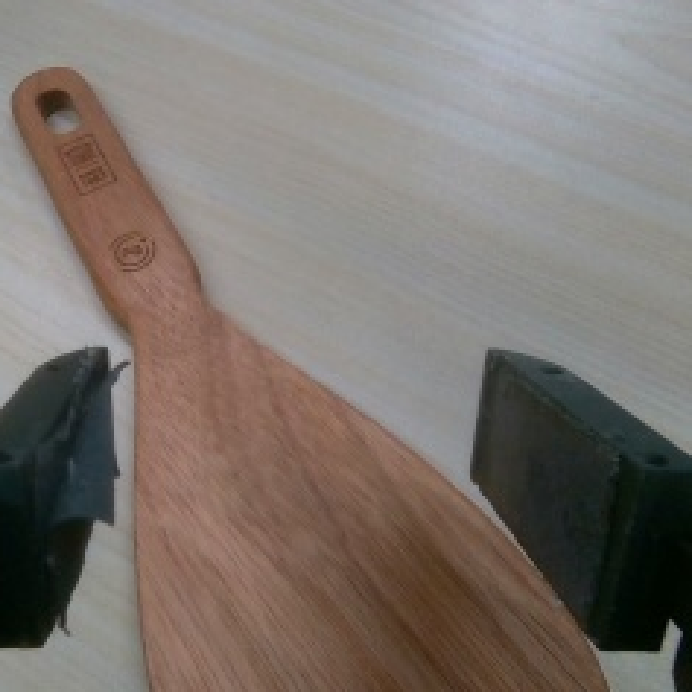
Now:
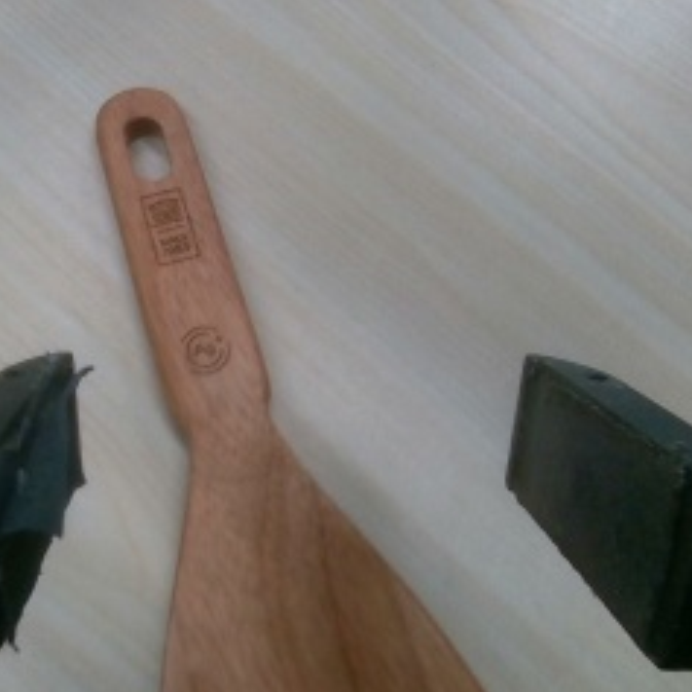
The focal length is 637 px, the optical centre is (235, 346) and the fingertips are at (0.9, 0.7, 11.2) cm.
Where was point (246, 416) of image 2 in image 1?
[179, 296]
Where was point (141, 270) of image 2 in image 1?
[64, 201]
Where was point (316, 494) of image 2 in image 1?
[258, 350]
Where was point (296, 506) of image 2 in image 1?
[240, 364]
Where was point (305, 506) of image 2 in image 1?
[249, 362]
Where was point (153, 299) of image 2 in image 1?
[78, 221]
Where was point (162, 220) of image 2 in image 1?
[78, 161]
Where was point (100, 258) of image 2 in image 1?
[30, 211]
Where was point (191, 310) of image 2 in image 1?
[115, 222]
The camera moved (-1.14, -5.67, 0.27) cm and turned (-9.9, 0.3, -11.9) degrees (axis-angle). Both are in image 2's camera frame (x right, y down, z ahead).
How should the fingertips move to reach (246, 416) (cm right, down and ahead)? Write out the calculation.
In image 1: (179, 296)
Lens distortion: small
Without the rotation = (179, 296) rotated by (9.9, -0.3, 11.9) degrees = (197, 172)
Shift in y = 172 - 416 = -244 px
Pixels from centre = 172 - 346 = -174 px
Depth = (focal length * move down - pixels from centre * move ahead) / shift = (637 * (-5.67) - (-174) * 0.27) / (-244) = (-3611.79 - (-46.98)) / (-244) = -3564.81 / (-244) = 14.6 cm
Right of the camera = (x - centre x) * depth / focal length = (246 - 235) * 14.6 / 637 = 0.3 cm
Down from the camera = (y - centre y) * depth / focal length = (416 - 346) * 14.6 / 637 = 1.6 cm
From the fingertips = (right, down, depth) - fingertips = (0.3, 1.6, 14.6) - (0.9, 0.7, 11.2) = (-0.6, 0.9, 3.4) cm
Between the fingers? no
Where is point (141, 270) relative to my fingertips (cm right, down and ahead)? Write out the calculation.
In image 1: (64, 201)
Lens distortion: small
Without the rotation = (64, 201) rotated by (9.9, -0.3, 11.9) degrees = (97, 44)
Shift in y = 44 - 270 = -226 px
Pixels from centre = 44 - 346 = -302 px
Depth = (focal length * move down - pixels from centre * move ahead) / shift = (637 * (-5.67) - (-302) * 0.27) / (-226) = (-3611.79 - (-81.54)) / (-226) = -3530.25 / (-226) = 15.6 cm
Right of the camera = (x - centre x) * depth / focal length = (141 - 235) * 15.6 / 637 = -2.3 cm
Down from the camera = (y - centre y) * depth / focal length = (270 - 346) * 15.6 / 637 = -1.9 cm
From the fingertips = (right, down, depth) - fingertips = (-2.3, -1.9, 15.6) - (0.9, 0.7, 11.2) = (-3.2, -2.6, 4.4) cm
Between the fingers? no
